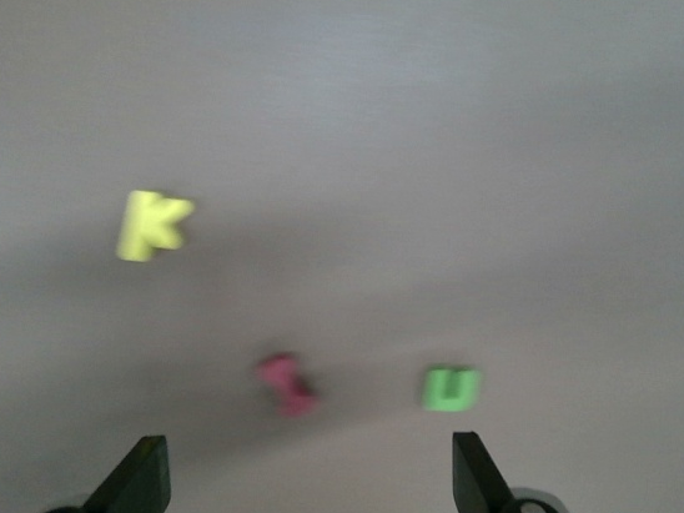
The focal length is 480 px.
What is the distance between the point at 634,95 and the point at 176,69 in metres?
0.212

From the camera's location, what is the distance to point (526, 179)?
238mm

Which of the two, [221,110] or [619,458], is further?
[619,458]

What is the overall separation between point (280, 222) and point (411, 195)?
64 mm

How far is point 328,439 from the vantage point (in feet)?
0.839

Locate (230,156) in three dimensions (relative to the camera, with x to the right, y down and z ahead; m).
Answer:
(-0.051, -0.045, 0.220)

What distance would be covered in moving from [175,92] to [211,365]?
0.129m

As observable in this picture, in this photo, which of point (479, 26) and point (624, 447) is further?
point (624, 447)

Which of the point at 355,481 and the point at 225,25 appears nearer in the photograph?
the point at 225,25

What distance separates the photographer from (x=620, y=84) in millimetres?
227

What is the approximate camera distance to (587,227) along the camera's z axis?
245 mm

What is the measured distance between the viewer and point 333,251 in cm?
23.5

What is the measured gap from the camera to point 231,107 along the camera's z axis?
0.216m

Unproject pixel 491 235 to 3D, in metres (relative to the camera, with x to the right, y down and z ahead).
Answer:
(0.075, -0.011, 0.241)

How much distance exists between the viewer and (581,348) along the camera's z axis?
0.850 ft

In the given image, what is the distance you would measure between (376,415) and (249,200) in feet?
0.425

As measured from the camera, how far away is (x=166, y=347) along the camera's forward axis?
0.771 ft

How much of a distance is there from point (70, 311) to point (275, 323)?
96 mm

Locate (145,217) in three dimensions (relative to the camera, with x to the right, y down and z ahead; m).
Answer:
(-0.085, -0.017, 0.210)

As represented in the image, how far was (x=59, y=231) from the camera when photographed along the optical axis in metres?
0.217

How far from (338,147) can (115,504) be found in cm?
16.5
